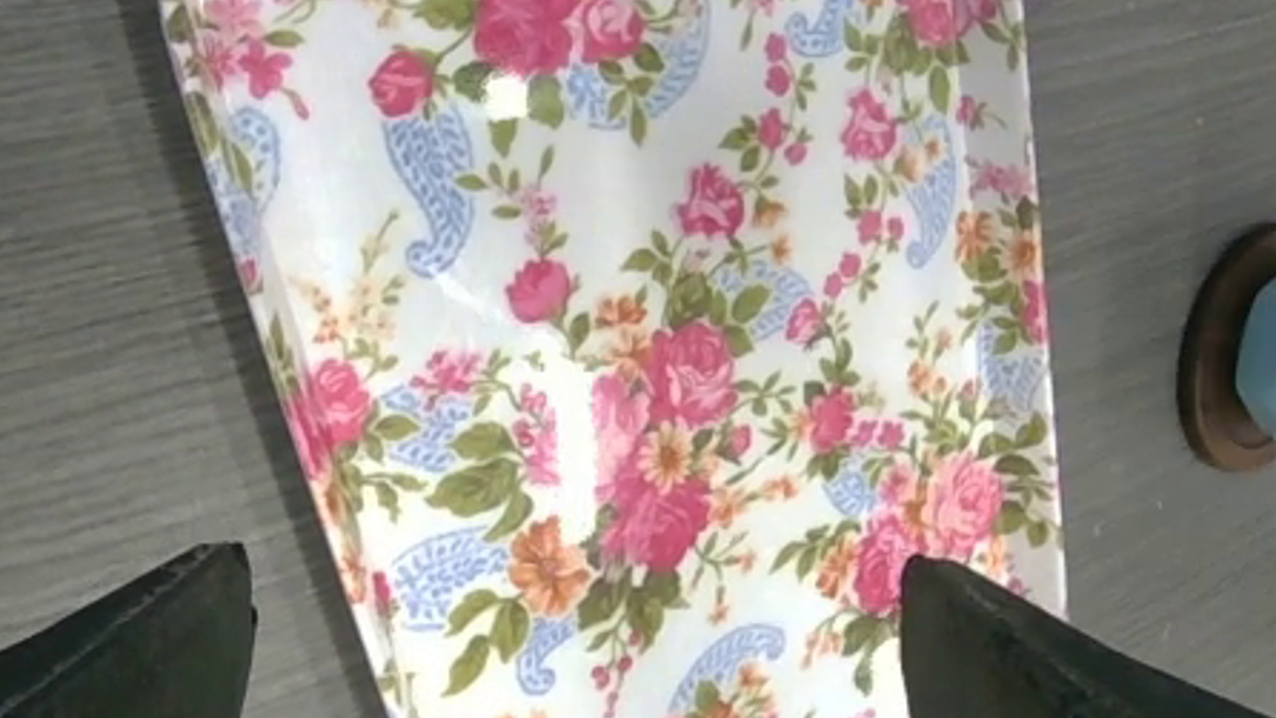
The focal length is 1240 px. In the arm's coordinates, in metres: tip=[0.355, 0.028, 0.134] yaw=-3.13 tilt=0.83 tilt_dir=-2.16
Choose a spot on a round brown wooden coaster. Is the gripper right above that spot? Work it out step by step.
Round brown wooden coaster: pixel (1228, 439)
Where the gripper would land: (285, 412)
Error right in the image: about 0.345 m
Error up in the image: about -0.050 m
Image right, in the arm's axes = (cos(yaw), sin(yaw)) = (cos(-3.13), sin(-3.13)) = (-1.000, -0.012)
Image up, in the arm's axes = (-sin(yaw), cos(yaw)) = (0.012, -1.000)
Move = error right * image right + error up * image up = 0.345 * (-1.000, -0.012) + (-0.050) * (0.012, -1.000) = (-0.346, 0.046) m
New position = tip + move = (0.355, 0.028) + (-0.346, 0.046) = (0.009, 0.074) m
Length of the move = sqrt((-0.346)^2 + 0.046^2) = 0.349 m
Lined up (within 0.02 m)? 0.349 >= 0.02, so no
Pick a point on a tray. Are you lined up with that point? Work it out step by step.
Tray: pixel (596, 44)
Where the gripper would land: (285, 412)
Error right in the image: about 0.077 m
Error up in the image: about 0.072 m
Image right, in the arm's axes = (cos(yaw), sin(yaw)) = (cos(-3.13), sin(-3.13)) = (-1.000, -0.012)
Image up, in the arm's axes = (-sin(yaw), cos(yaw)) = (0.012, -1.000)
Move = error right * image right + error up * image up = 0.077 * (-1.000, -0.012) + 0.072 * (0.012, -1.000) = (-0.076, -0.073) m
New position = tip + move = (0.355, 0.028) + (-0.076, -0.073) = (0.279, -0.045) m
Length of the move = sqrt((-0.076)^2 + (-0.073)^2) = 0.105 m
Lined up (within 0.02 m)? 0.105 >= 0.02, so no
